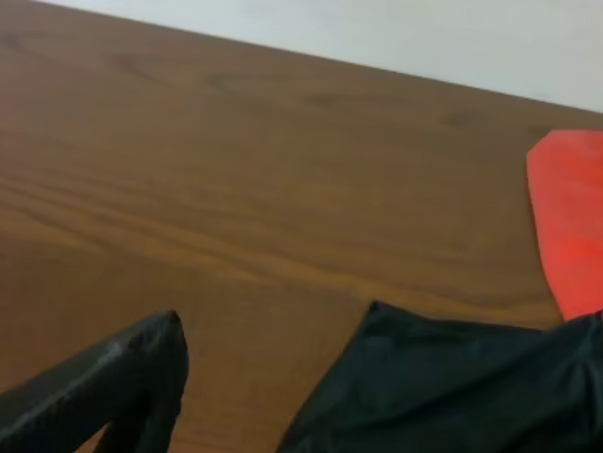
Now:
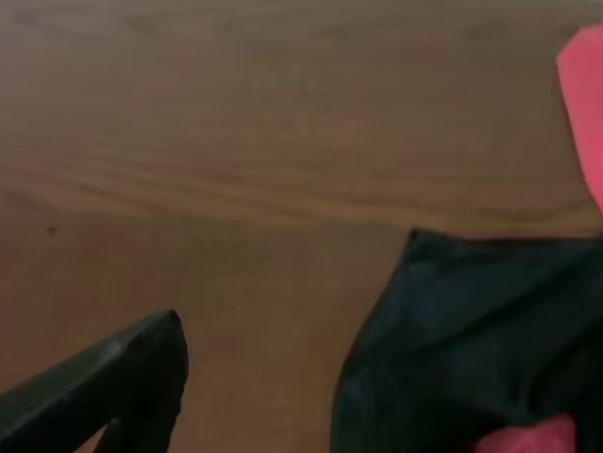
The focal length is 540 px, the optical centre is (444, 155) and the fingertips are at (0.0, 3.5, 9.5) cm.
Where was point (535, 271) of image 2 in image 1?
[490, 357]
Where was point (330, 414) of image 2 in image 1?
out of view
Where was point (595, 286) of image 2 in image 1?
[547, 379]
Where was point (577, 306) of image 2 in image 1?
[528, 397]
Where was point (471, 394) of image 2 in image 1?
out of view
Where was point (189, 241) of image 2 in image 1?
[140, 284]
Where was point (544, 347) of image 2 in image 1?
[492, 436]
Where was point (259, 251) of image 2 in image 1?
[212, 303]
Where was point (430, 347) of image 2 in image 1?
[377, 424]
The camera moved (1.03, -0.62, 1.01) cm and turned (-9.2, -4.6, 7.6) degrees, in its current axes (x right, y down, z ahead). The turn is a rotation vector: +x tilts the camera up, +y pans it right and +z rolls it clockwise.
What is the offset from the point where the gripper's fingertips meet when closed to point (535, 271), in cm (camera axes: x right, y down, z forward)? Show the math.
In image 1: (490, 357)
Lens distortion: small
With the camera's turn undone = (490, 357) rotated by (9.2, 4.6, -7.6) degrees = (551, 255)
Parallax in x = 551 − 535 = 16 px
Pixels from centre = 551 − 444 = 107 px
Depth = (focal length × move right − pixels from centre × move ahead) / parallax = (540 × 1.03 − 107 × 1.01) / 16 = (556.2 − 108.07) / 16 = 448.13 / 16 = 28.0 cm
Right of the camera = (x − centre x) × depth / focal length = (535 − 444) × 28.0 / 540 = 4.7 cm
Down from the camera = (y − centre y) × depth / focal length = (271 − 155) × 28.0 / 540 = 6.0 cm
Offset = (right, down, depth) − fingertips = (4.7, 6.0, 28.0) − (0.0, 3.5, 9.5) = (4.7, 2.5, 18.5) cm
Between the fingers? no
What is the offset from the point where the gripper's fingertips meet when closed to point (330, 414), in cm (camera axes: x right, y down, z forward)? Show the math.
In image 1: out of view, so can't triangulate
Estimated depth ≈ 23.7 cm
Right of the camera = (x − centre x) × depth / focal length = (330 − 444) × 23.7 / 540 = -5.0 cm
Down from the camera = (y − centre y) × depth / focal length = (414 − 155) × 23.7 / 540 = 11.4 cm
Offset = (right, down, depth) − fingertips = (-5.0, 11.4, 23.7) − (0.0, 3.5, 9.5) = (-5.0, 7.9, 14.2) cm
Between the fingers? no
